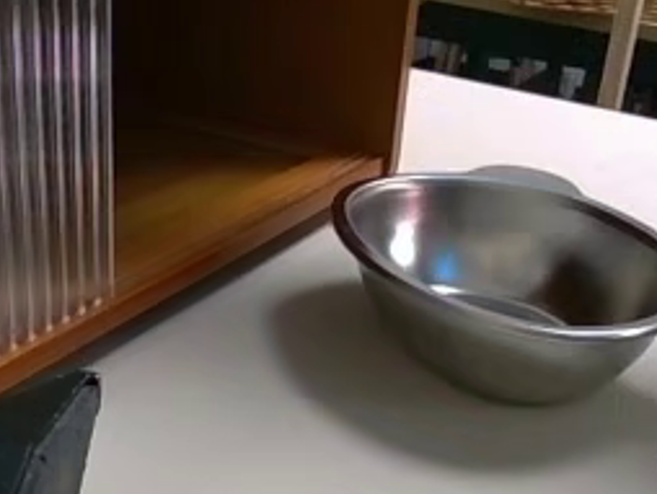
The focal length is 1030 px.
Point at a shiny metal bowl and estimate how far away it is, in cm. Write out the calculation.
Position in the image: (526, 290)
Opposite edges: (341, 194), (642, 351)
Size in pixels = √((642 - 341)² + (351 - 194)²) = 339 px
Real size ≈ 12.4 cm
Depth = focal length · real size / size in pixels = 1030 · 12.4 / 339 = 37.7 cm
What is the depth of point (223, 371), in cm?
34.9
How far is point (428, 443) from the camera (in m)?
0.326
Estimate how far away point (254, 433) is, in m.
0.320
